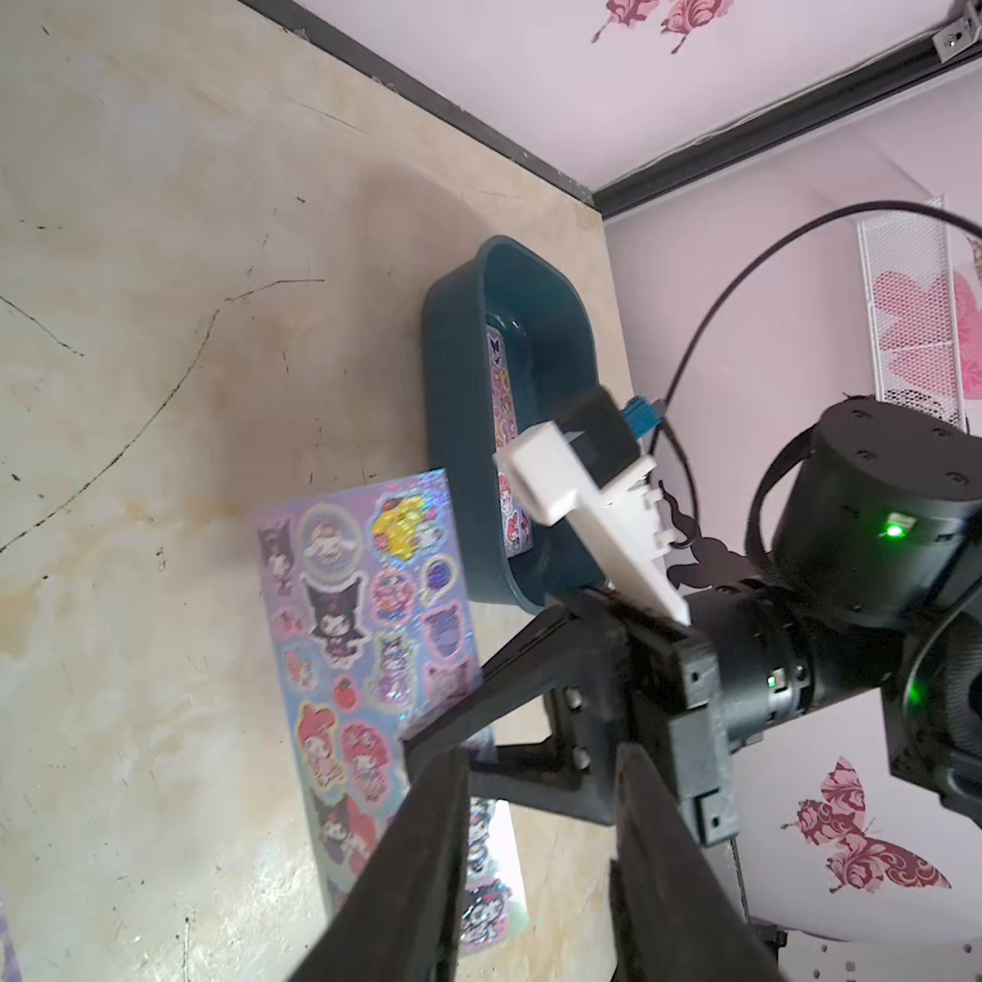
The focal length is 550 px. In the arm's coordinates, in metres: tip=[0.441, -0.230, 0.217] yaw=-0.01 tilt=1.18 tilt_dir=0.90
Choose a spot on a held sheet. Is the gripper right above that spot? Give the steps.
Held sheet: at (359, 612)
Going straight down, the gripper lands at: (76, 733)
Offset right in the picture ≈ 0.039 m
Offset up in the picture ≈ 0.037 m
Picture right, in the arm's axes = (cos(yaw), sin(yaw)) = (cos(-0.01), sin(-0.01)) = (1.000, -0.010)
Picture up, in the arm's axes = (-sin(yaw), cos(yaw)) = (0.010, 1.000)
Move = offset right * picture right + offset up * picture up = 0.039 * (1.000, -0.010) + 0.037 * (0.010, 1.000) = (0.039, 0.037) m
Target = tip + move = (0.441, -0.230) + (0.039, 0.037) = (0.480, -0.193) m
Distance to move = sqrt(0.039^2 + 0.037^2) = 0.054 m
Lined up (within 0.02 m)? 0.054 >= 0.02, so no
